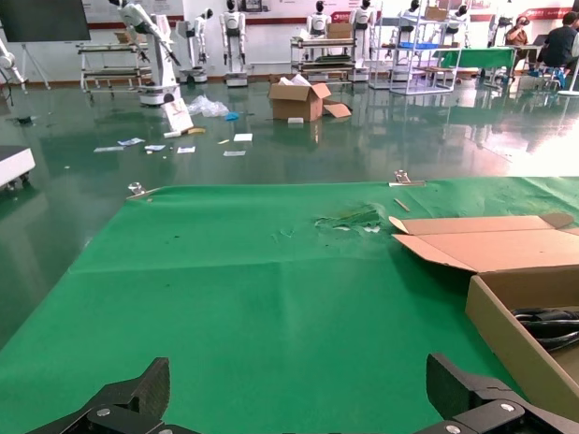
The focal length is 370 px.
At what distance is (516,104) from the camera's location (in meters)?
4.560

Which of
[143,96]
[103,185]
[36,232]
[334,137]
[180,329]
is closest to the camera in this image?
[180,329]

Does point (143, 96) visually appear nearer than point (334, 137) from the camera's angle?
No

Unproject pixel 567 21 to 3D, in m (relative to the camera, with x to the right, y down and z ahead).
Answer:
(3.736, -2.636, 4.897)

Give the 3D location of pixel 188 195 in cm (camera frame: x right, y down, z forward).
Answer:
(-20.6, -4.3, 74.7)

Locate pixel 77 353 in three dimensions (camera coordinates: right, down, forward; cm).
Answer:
(-22.3, 14.3, 38.1)

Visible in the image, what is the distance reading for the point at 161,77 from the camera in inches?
188.66

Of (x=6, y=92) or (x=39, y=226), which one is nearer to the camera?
(x=39, y=226)

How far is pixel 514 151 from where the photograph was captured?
316.1cm

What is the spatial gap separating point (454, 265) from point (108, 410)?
0.417 meters

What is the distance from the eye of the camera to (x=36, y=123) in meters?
4.061

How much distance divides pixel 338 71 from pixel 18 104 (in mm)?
4341

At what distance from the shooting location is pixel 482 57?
4.924m

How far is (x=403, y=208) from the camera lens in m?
0.681

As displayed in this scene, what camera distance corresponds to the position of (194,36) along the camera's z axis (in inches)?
205.54

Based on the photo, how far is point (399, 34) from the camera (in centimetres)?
486.2

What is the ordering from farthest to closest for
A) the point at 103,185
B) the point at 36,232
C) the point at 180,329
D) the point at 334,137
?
the point at 334,137, the point at 103,185, the point at 36,232, the point at 180,329

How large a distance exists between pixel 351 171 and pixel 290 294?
2459mm

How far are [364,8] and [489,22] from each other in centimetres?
179.6

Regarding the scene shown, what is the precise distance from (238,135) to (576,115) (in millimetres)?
3847

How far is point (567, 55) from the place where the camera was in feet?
15.476

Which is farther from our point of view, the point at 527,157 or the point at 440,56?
the point at 440,56

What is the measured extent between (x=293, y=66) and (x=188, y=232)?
5266mm
